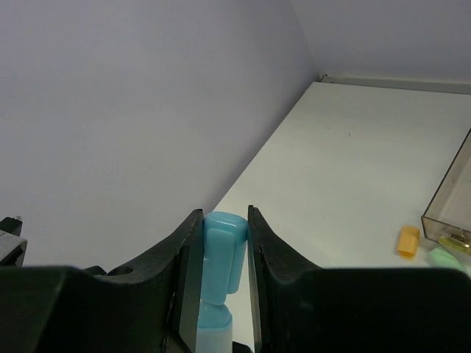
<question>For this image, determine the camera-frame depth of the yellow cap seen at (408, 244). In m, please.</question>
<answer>About 0.398m.</answer>
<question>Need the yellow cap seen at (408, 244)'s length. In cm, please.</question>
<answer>About 4.6cm.</answer>
